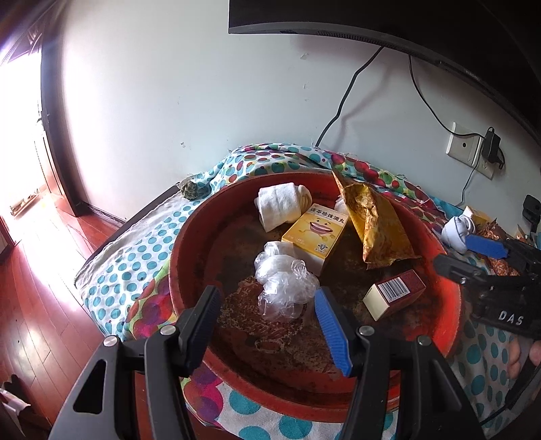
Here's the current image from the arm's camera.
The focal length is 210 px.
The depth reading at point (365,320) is 7 inches.
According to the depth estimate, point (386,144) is 15 inches from the camera.
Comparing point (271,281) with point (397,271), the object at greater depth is point (397,271).
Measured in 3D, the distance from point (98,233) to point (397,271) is 66 inches.
